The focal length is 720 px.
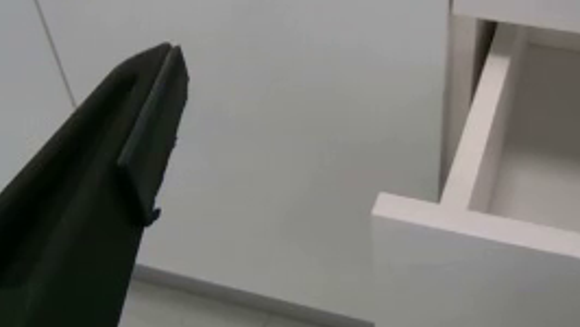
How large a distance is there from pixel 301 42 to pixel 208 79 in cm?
11.1

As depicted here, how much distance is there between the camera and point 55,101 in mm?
774

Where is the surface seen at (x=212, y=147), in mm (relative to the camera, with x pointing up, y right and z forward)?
(16, -72, 729)

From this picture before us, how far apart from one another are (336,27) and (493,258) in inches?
10.58

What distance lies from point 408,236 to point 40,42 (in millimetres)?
475

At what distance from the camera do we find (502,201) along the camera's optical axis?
1.997 feet

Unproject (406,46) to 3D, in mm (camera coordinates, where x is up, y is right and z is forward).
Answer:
(93, 96, 564)

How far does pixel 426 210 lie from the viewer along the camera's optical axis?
1.280 ft

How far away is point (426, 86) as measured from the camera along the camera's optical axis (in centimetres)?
58.0

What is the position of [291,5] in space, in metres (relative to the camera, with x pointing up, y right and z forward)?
(0.128, 0.003, 0.581)

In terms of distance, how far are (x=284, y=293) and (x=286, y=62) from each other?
1.080 ft

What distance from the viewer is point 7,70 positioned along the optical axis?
772 millimetres

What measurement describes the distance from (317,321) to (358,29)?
479 millimetres

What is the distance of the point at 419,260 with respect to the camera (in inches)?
15.76

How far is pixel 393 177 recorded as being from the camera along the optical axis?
66.2 cm

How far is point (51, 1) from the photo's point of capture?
2.242 ft

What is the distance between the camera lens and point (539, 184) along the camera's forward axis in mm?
621

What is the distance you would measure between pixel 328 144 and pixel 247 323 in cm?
37.7
